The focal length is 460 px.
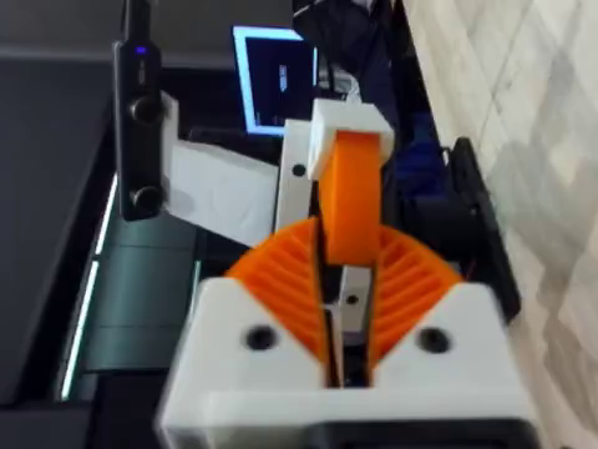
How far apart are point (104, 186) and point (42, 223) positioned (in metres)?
0.56

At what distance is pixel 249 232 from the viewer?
0.31 meters

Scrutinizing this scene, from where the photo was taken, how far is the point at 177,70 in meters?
3.62

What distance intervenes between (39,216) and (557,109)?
9.717 ft

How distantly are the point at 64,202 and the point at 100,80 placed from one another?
117.1 cm

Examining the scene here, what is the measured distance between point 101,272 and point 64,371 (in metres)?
1.00

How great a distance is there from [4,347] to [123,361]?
3.260 feet

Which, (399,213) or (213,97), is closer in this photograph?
(399,213)

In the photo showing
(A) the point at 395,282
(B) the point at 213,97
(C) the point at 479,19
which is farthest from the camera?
(B) the point at 213,97

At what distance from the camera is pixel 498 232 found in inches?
15.24

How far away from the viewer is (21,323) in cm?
236.2

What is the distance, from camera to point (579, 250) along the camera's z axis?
0.28 metres

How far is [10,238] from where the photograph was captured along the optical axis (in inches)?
103.99

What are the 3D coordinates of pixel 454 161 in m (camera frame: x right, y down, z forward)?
(0.166, -0.067, 0.475)

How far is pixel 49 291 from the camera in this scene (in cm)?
248.4

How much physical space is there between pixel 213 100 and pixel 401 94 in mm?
2998

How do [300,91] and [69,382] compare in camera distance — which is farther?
[69,382]

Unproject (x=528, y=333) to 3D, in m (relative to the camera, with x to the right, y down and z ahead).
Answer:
(0.178, 0.085, 0.341)

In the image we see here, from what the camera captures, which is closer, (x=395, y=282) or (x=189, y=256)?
(x=395, y=282)

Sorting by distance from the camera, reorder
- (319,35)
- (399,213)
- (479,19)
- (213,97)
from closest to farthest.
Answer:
(399,213) < (479,19) < (319,35) < (213,97)

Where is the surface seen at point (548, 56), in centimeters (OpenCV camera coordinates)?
(18.0, -12.1, 31.4)

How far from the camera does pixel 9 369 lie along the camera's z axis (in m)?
2.23

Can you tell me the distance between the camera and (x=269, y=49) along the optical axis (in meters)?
1.91
